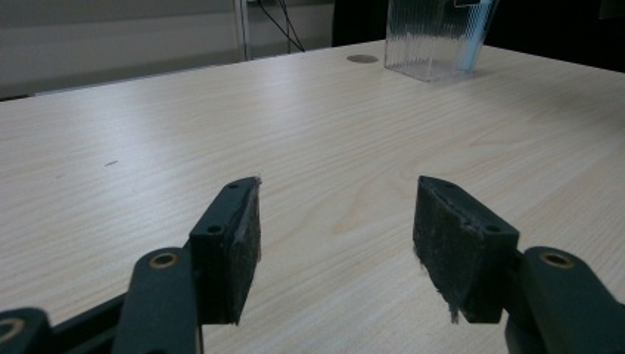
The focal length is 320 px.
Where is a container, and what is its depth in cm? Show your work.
Location: (434, 36)
Edges: (385, 41), (484, 41)
Size in the image = 484 − 385 = 99 px
Actual size ≈ 12.3 cm
Depth = focal length × actual size / size in the image = 320 × 12.3 / 99 = 39.8 cm
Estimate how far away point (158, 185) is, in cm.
21.7
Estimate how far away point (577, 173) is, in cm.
24.1
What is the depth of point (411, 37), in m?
0.395
